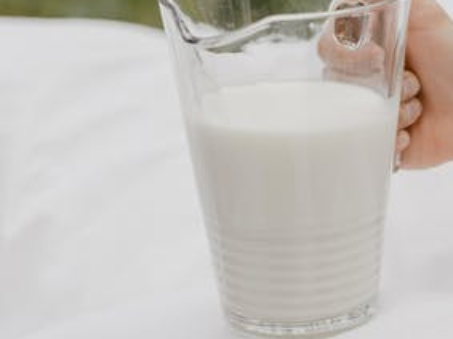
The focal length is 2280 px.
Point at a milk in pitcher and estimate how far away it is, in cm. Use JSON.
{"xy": [293, 195], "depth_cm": 130.5}
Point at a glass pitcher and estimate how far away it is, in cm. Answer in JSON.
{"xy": [290, 135], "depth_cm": 128.9}
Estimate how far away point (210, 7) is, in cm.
138.9
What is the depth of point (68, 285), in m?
1.639
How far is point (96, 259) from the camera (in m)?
1.665
